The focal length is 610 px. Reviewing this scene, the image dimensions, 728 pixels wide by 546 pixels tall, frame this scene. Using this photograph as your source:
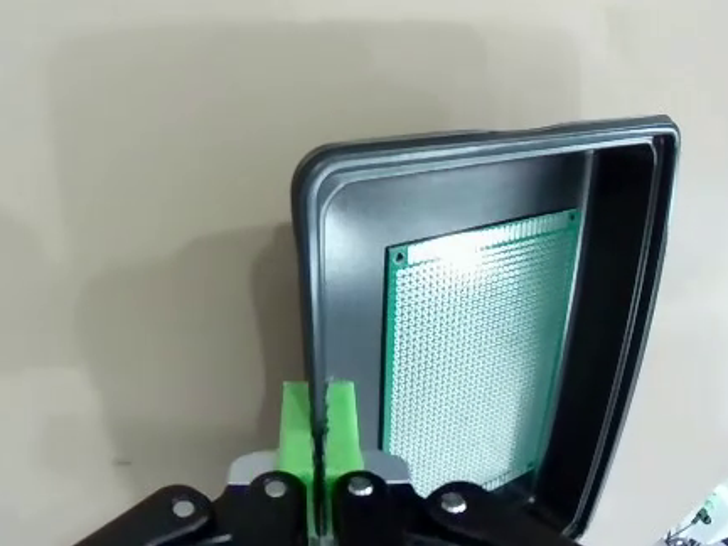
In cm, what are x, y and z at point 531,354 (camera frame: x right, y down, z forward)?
(5.8, 2.8, 20.2)

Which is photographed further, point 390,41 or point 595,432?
point 595,432

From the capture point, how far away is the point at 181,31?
14.4 cm

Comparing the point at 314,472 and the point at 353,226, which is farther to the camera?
the point at 353,226

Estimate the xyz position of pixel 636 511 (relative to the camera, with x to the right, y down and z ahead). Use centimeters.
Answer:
(20.6, 18.1, 40.2)

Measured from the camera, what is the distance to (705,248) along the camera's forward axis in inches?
12.95

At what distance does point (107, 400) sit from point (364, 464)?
0.286ft

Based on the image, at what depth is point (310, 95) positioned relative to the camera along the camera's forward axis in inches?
6.67

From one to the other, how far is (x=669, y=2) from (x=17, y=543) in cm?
35.2

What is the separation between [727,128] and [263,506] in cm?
33.5

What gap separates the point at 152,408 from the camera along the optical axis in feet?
0.571

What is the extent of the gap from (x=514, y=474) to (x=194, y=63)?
0.188 metres

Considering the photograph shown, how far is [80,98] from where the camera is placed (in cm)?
13.6

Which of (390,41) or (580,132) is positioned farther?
(390,41)

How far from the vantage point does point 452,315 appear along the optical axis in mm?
177

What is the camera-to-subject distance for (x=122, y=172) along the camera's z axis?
0.148 metres

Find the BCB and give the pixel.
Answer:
(476, 336)

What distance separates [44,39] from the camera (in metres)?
0.127
